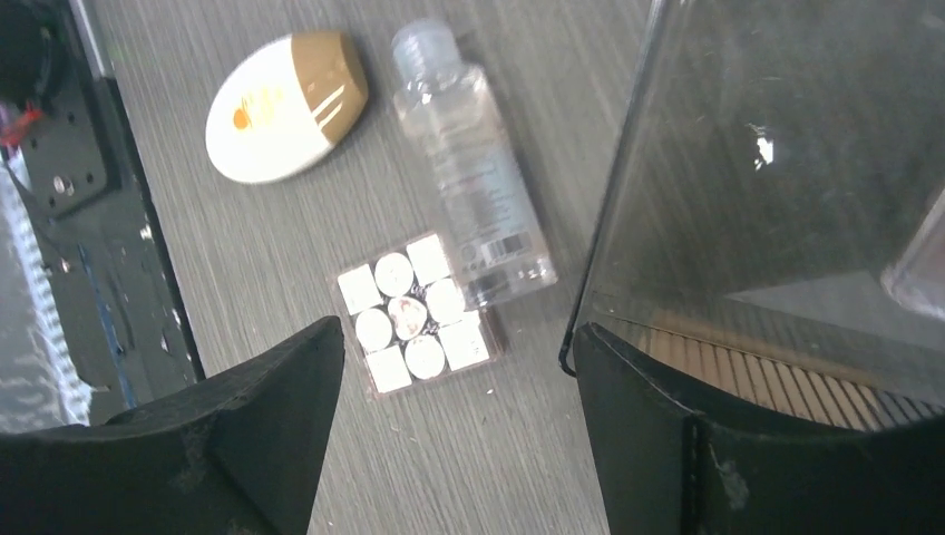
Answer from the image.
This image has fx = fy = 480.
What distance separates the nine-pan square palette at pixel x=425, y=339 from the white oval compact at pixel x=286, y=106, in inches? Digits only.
5.0
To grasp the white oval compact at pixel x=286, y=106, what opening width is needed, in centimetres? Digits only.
5.8
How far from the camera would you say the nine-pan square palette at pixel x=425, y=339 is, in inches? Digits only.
9.1
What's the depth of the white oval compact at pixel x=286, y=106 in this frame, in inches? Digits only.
8.7
